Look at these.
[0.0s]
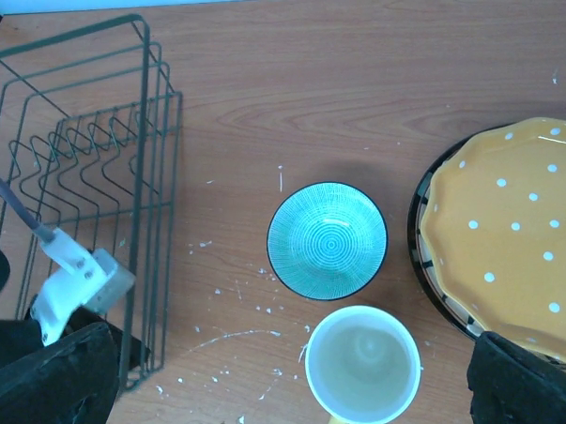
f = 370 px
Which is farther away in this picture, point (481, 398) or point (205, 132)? Point (205, 132)
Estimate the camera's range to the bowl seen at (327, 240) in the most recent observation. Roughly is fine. Approx. 38 cm
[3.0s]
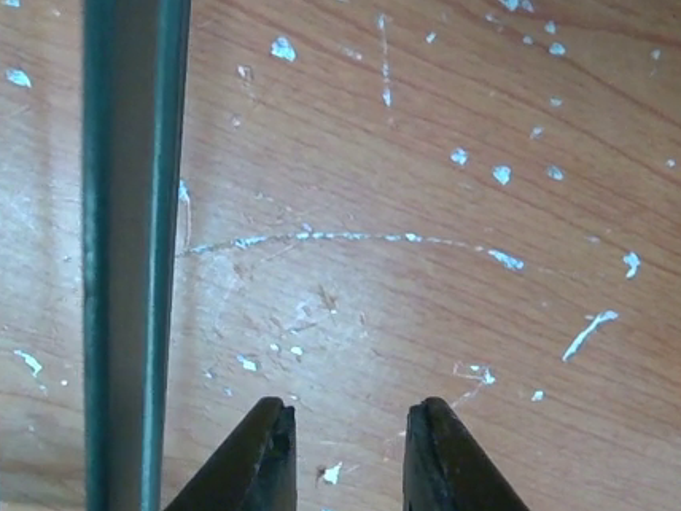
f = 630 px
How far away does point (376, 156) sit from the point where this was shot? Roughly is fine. Approx. 16 cm
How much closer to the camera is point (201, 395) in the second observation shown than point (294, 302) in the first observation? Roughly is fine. 19 cm
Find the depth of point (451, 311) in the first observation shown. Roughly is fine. Approx. 29 cm
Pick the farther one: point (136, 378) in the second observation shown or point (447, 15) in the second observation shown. Point (136, 378) in the second observation shown
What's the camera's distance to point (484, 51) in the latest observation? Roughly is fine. Approx. 15 cm
